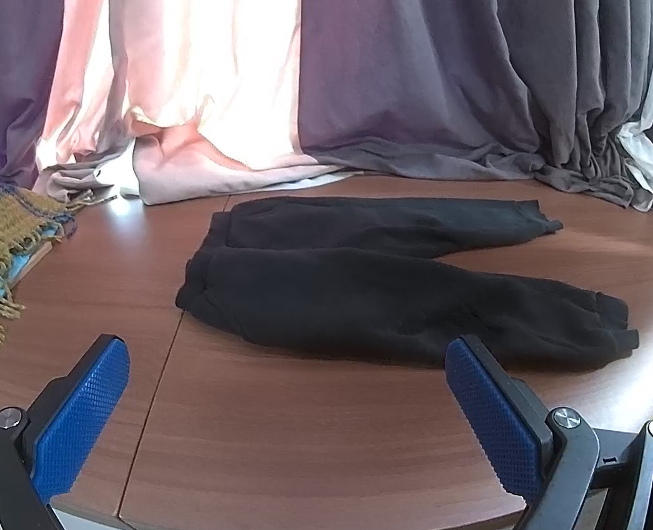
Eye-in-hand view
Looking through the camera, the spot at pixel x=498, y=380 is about 88 mm away.
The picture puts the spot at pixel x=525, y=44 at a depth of 551 mm.
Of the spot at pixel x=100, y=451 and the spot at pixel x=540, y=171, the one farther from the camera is the spot at pixel x=540, y=171.
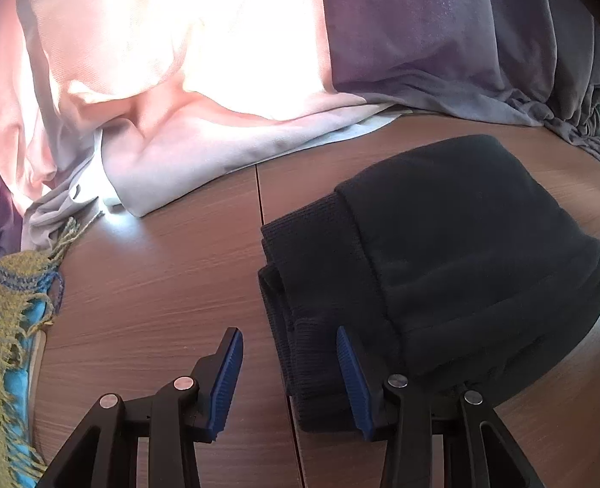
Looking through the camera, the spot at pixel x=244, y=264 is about 205 mm away.
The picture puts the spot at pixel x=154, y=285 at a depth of 203 mm.
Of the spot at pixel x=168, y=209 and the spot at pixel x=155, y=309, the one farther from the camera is the spot at pixel x=168, y=209.
